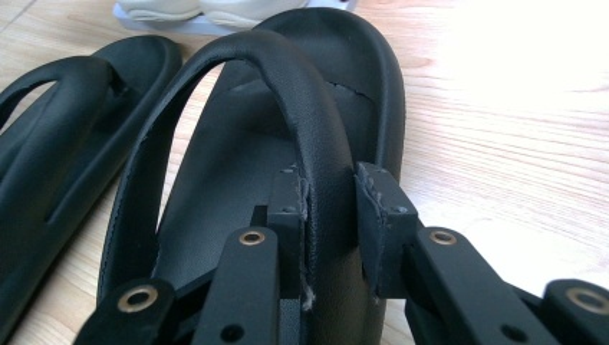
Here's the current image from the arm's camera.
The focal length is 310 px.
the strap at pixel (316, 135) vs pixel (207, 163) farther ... pixel (207, 163)
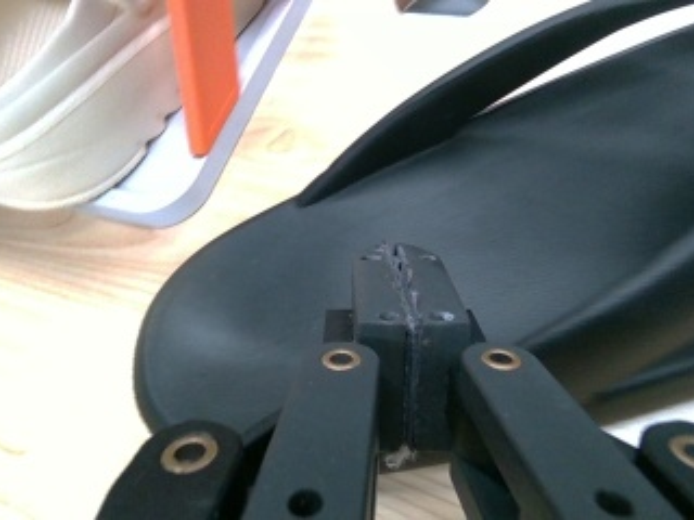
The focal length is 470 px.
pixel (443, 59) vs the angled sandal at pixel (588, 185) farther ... pixel (443, 59)
